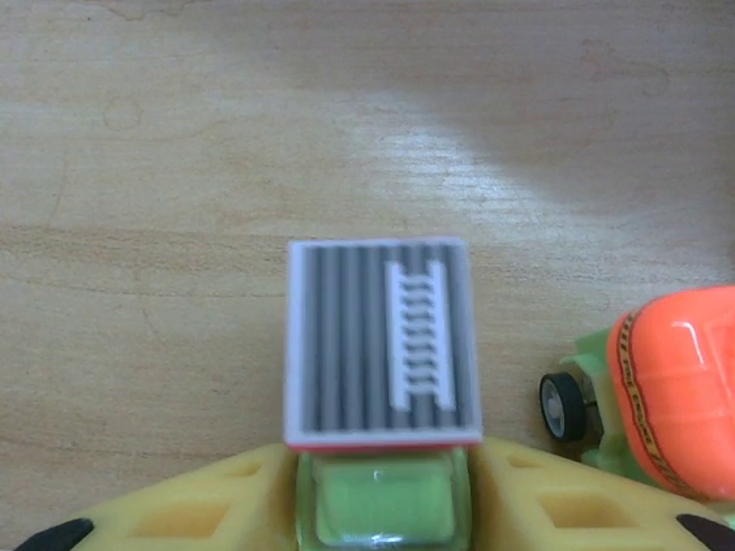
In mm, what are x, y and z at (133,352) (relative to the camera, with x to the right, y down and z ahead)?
(-49, 16, 108)

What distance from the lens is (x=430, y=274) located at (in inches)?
2.85

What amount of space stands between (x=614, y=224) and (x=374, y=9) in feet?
0.27

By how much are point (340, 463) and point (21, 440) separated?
74 millimetres

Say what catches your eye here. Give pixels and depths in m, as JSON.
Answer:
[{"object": "green car", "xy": [379, 504], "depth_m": 0.071}, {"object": "orange-topped car", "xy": [703, 395], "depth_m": 0.067}, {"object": "wood board", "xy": [155, 154], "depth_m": 0.121}]

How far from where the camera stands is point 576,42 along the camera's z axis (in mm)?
126

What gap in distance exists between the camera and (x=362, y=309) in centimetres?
7.1

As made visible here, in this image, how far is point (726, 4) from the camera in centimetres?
12.8

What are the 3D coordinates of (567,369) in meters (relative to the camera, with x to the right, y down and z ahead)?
(0.039, 0.018, 0.098)

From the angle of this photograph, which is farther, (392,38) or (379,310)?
(392,38)

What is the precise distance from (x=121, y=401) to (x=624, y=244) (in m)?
0.11

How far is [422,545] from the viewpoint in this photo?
0.07 meters

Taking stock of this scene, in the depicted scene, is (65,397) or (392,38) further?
(392,38)

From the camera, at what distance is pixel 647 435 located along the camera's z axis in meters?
0.07

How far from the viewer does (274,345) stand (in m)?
0.11

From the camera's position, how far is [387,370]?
0.227 feet

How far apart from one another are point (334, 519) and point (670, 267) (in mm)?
88

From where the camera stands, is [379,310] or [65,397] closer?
[379,310]
